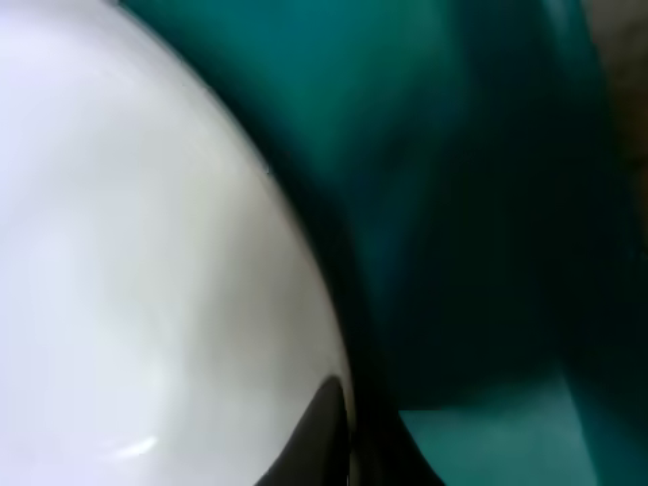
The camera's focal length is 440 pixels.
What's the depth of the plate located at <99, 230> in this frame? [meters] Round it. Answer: 0.11 meters
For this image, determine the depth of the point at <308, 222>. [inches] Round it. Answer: 4 inches
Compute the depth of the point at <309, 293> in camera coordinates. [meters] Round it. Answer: 0.09 meters
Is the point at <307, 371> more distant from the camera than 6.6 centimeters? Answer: yep
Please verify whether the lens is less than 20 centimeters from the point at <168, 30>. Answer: yep
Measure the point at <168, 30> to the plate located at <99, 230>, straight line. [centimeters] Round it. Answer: 5 centimeters
